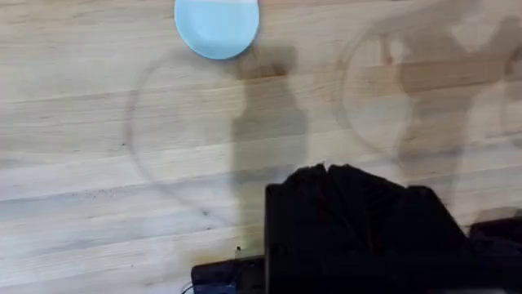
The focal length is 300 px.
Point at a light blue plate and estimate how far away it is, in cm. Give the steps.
Pixel: (216, 23)
Endpoints: (178, 29), (257, 29)
Apparent span = 257 − 178 = 79 px
Physical span ≈ 10.8 cm
Depth = focal length × physical span ÷ apparent span = 300 × 10.8 ÷ 79 = 41.0 cm
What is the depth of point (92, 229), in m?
0.46
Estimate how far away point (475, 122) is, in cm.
48.9
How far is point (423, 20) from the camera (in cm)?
44.4
